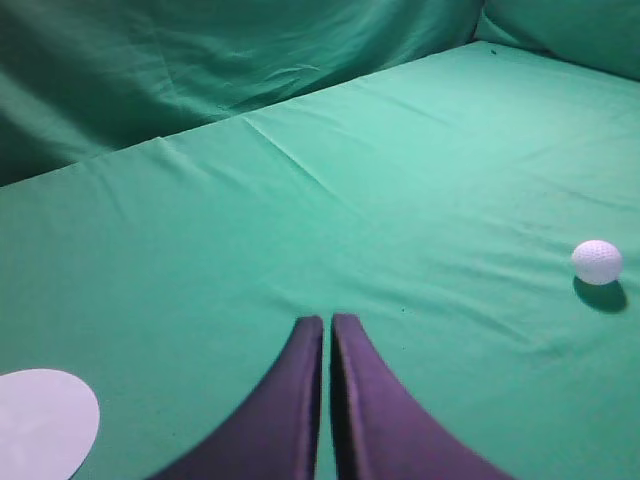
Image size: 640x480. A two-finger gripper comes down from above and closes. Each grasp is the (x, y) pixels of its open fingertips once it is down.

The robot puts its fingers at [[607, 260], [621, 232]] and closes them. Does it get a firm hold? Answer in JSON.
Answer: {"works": false, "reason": "misses"}

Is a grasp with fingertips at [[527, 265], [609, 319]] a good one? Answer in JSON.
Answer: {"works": false, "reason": "misses"}

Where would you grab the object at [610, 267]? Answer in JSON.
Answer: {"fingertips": [[560, 268], [626, 279]]}

